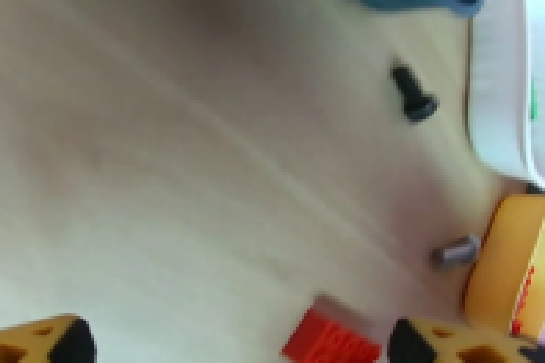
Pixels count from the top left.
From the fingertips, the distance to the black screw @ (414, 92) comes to 183mm.
